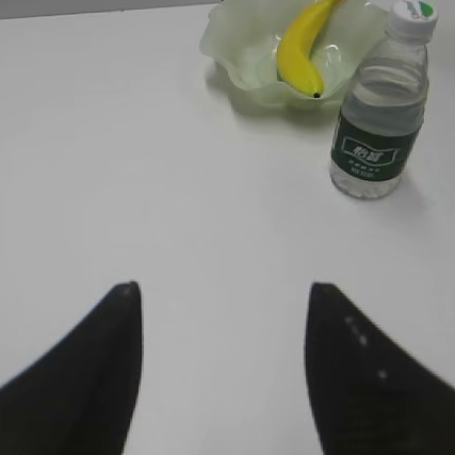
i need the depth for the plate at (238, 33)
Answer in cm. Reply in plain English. In this image, the depth of the plate at (238, 33) is roughly 60.5 cm.
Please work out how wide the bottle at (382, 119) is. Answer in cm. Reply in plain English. Side to side, the width of the bottle at (382, 119) is about 5.9 cm.
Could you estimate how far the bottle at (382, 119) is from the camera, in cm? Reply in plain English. The bottle at (382, 119) is at a depth of 39.9 cm.
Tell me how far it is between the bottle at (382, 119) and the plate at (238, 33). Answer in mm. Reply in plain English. distance from the bottle at (382, 119) to the plate at (238, 33) is roughly 260 mm
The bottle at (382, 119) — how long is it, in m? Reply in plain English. The true length of the bottle at (382, 119), not its pixel size, is 0.171 m.
